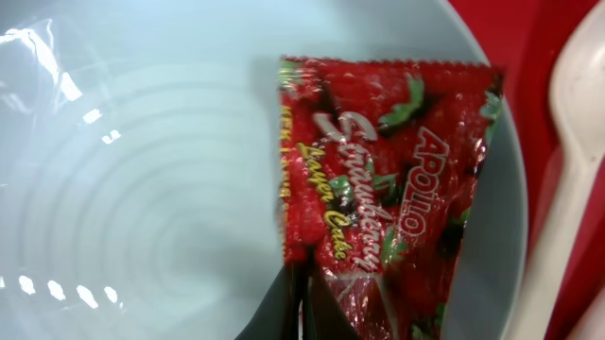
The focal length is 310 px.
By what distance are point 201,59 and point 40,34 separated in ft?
0.128

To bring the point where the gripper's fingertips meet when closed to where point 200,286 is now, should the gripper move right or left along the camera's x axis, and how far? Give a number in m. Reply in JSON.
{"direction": "left", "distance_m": 0.032}

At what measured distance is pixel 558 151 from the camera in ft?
0.342

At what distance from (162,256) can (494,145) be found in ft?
0.364

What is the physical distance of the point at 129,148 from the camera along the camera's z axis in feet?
0.285

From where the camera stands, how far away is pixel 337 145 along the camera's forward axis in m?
0.085

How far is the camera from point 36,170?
0.275 ft

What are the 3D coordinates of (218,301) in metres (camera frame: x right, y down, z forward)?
(-0.027, 0.042, 0.099)

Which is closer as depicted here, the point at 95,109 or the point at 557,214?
the point at 95,109

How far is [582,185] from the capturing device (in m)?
0.104

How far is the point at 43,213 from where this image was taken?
0.283 feet

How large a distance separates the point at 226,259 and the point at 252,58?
6.2 cm

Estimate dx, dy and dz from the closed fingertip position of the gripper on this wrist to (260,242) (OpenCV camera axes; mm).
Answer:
(-13, -11, 4)

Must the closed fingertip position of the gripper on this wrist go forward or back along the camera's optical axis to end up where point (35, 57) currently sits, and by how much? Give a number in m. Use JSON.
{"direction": "back", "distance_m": 0.018}

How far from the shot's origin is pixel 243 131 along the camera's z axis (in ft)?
0.300

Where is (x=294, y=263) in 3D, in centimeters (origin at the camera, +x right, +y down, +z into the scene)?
(-0.3, 2.7, 9.1)

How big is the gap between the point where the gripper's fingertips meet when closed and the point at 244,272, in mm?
19

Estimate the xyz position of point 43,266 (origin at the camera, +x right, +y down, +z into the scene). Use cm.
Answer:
(-7.6, 2.8, 8.8)

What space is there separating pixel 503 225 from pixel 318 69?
81mm

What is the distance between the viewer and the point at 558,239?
10.7 centimetres

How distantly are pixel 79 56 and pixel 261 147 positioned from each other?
5.3cm

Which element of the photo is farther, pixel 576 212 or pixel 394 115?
pixel 576 212

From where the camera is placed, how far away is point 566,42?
0.098 meters

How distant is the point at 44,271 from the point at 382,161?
10.3 centimetres

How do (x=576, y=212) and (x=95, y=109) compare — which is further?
(x=576, y=212)
